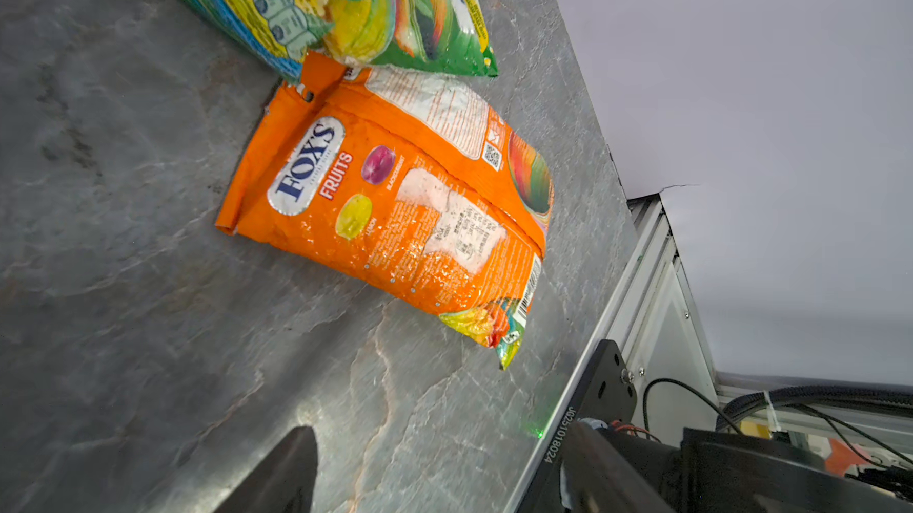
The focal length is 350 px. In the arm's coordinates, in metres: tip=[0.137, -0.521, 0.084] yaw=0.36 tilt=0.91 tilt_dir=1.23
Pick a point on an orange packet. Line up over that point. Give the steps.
Orange packet: at (388, 180)
Going straight down, the gripper lands at: (326, 403)
Gap right in the image ≈ 0.009 m
Gap up in the image ≈ 0.085 m
Image right, in the arm's axes = (cos(yaw), sin(yaw)) = (cos(0.36), sin(0.36)) = (0.936, 0.352)
Image up, in the arm's axes = (-sin(yaw), cos(yaw)) = (-0.352, 0.936)
Move = gap right · image right + gap up · image up = 0.009 · (0.936, 0.352) + 0.085 · (-0.352, 0.936) = (-0.021, 0.083) m
Target = tip + move = (0.137, -0.521) + (-0.021, 0.083) = (0.116, -0.438) m
Length of the move = √((-0.021)² + 0.083²) = 0.086 m
Lined up already (within 0.02 m)? 0.086 ≥ 0.02, so no
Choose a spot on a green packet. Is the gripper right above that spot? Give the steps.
Green packet: at (385, 5)
Going straight down, the gripper lands at: (326, 403)
Gap right in the image ≈ -0.007 m (as if seen from straight overhead; perspective puts the point's pixel right of the landing spot)
Gap up in the image ≈ 0.141 m
Image right, in the arm's axes = (cos(yaw), sin(yaw)) = (cos(0.36), sin(0.36)) = (0.936, 0.352)
Image up, in the arm's axes = (-sin(yaw), cos(yaw)) = (-0.352, 0.936)
Move = gap right · image right + gap up · image up = -0.007 · (0.936, 0.352) + 0.141 · (-0.352, 0.936) = (-0.056, 0.130) m
Target = tip + move = (0.137, -0.521) + (-0.056, 0.130) = (0.081, -0.391) m
Length of the move = √((-0.056)² + 0.130²) = 0.142 m
Lined up (within 0.02 m)? 0.142 ≥ 0.02, so no
